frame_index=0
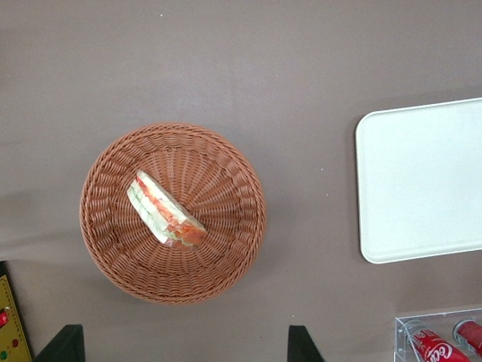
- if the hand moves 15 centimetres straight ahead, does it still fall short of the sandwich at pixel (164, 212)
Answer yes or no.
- yes
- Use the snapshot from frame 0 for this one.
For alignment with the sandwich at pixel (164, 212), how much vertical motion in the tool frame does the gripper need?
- up by 0.7 centimetres
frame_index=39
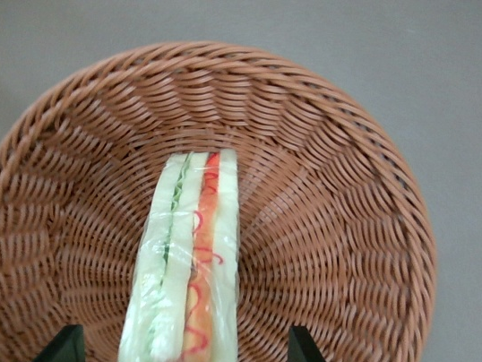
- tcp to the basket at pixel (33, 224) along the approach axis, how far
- 8.6 centimetres
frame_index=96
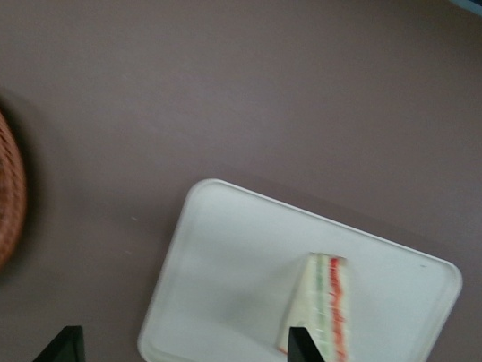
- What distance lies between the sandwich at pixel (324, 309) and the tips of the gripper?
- 29.0 centimetres
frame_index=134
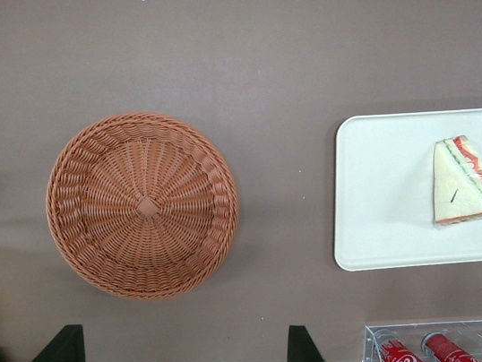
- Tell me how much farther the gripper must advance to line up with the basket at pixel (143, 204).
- 41.8 centimetres
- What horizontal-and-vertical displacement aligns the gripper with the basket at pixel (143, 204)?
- left by 10.4 centimetres, up by 0.8 centimetres
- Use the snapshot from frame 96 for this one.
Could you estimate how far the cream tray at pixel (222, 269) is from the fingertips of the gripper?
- 29.4 centimetres
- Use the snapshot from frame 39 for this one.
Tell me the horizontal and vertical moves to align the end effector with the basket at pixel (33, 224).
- left by 11.4 centimetres, up by 3.5 centimetres
